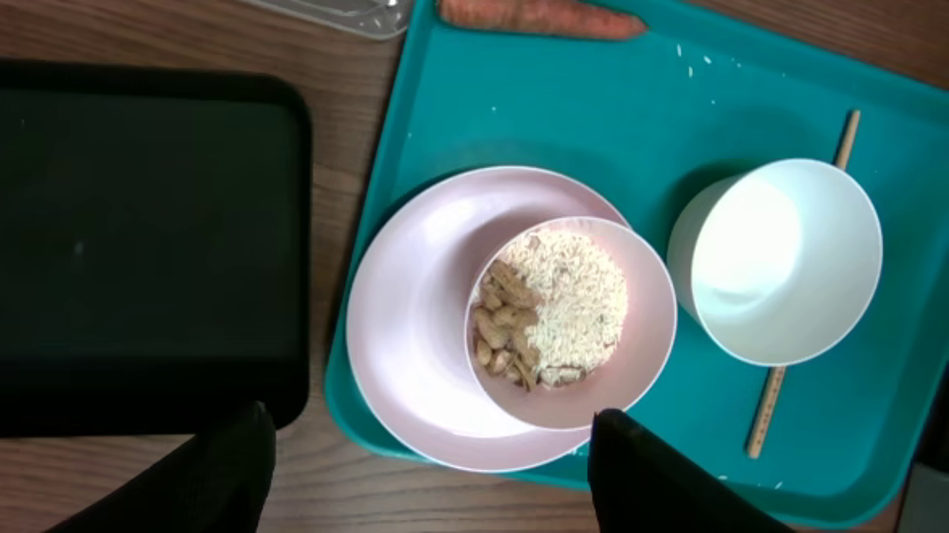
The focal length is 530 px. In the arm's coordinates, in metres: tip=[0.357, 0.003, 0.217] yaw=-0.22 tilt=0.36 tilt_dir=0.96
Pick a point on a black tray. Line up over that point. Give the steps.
Black tray: at (115, 178)
Going straight down, the gripper lands at: (381, 259)
Gap right in the picture ≈ -0.146 m
Gap up in the picture ≈ 0.043 m
Picture right, in the arm's axes = (cos(yaw), sin(yaw)) = (cos(-0.22), sin(-0.22)) = (0.976, -0.218)
Picture up, in the arm's axes = (-sin(yaw), cos(yaw)) = (0.218, 0.976)
Move = gap right · picture right + gap up · picture up = -0.146 · (0.976, -0.218) + 0.043 · (0.218, 0.976) = (-0.133, 0.074) m
New position = tip + move = (0.357, 0.003) + (-0.133, 0.074) = (0.224, 0.077) m
Distance to move = √((-0.133)² + 0.074²) = 0.152 m
Lined up before the move (within 0.02 m)? 0.152 ≥ 0.02, so no
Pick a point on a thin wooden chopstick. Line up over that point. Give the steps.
Thin wooden chopstick: at (764, 414)
Going straight down, the gripper lands at: (381, 259)
Gap right in the picture ≈ 0.261 m
Gap up in the picture ≈ -0.115 m
Picture right, in the arm's axes = (cos(yaw), sin(yaw)) = (cos(-0.22), sin(-0.22)) = (0.976, -0.218)
Picture up, in the arm's axes = (-sin(yaw), cos(yaw)) = (0.218, 0.976)
Move = gap right · picture right + gap up · picture up = 0.261 · (0.976, -0.218) + (-0.115) · (0.218, 0.976) = (0.230, -0.169) m
New position = tip + move = (0.357, 0.003) + (0.230, -0.169) = (0.587, -0.166) m
Distance to move = √(0.230² + (-0.169)²) = 0.285 m
Lined up before the move (within 0.02 m)? 0.285 ≥ 0.02, so no
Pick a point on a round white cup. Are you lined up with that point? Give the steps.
Round white cup: at (775, 239)
Going straight down, the gripper lands at: (381, 259)
Gap right in the picture ≈ 0.253 m
Gap up in the picture ≈ 0.006 m
Picture right, in the arm's axes = (cos(yaw), sin(yaw)) = (cos(-0.22), sin(-0.22)) = (0.976, -0.218)
Picture up, in the arm's axes = (-sin(yaw), cos(yaw)) = (0.218, 0.976)
Move = gap right · picture right + gap up · picture up = 0.253 · (0.976, -0.218) + 0.006 · (0.218, 0.976) = (0.248, -0.049) m
New position = tip + move = (0.357, 0.003) + (0.248, -0.049) = (0.605, -0.046) m
Distance to move = √(0.248² + (-0.049)²) = 0.253 m
Lined up (within 0.02 m)? 0.253 ≥ 0.02, so no
